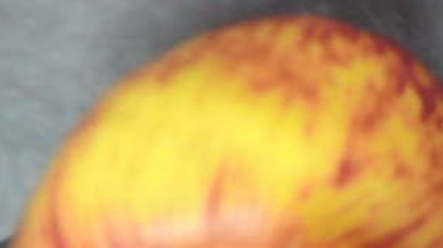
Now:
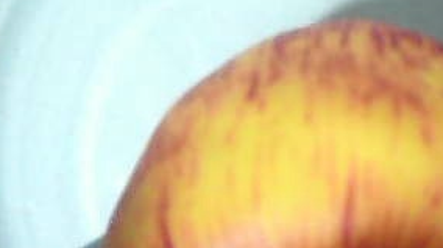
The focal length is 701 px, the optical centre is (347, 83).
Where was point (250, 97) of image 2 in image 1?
moved
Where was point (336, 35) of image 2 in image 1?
moved
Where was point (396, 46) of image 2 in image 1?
moved
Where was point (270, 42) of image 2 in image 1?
moved
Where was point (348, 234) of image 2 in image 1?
moved
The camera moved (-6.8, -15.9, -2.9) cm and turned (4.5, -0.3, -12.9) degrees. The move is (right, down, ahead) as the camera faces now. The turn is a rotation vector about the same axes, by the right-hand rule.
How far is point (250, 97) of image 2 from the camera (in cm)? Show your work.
Match in image 1: it moved, so can't triangulate
Depth by eye ≈ 8.2 cm
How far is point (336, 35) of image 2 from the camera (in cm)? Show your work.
Match in image 1: it moved, so can't triangulate
Depth by eye ≈ 9.0 cm
